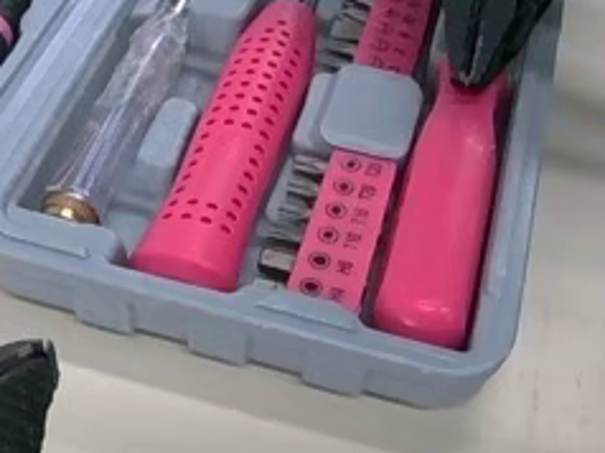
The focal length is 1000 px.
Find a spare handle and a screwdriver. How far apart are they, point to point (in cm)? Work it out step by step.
Spare handle: pixel (443, 215), depth ≈ 22.7 cm
Screwdriver: pixel (141, 85), depth ≈ 24.9 cm
Offset in the image plane ≈ 8.1 cm
Depth offset = 24.9 - 22.7 = 2.2 cm
Distance = √(offset in the image plane² + depth offset²) = √(8.1² + 2.2²) = 8.4 cm
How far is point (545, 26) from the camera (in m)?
0.275
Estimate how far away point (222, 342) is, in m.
0.209
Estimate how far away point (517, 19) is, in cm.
23.9
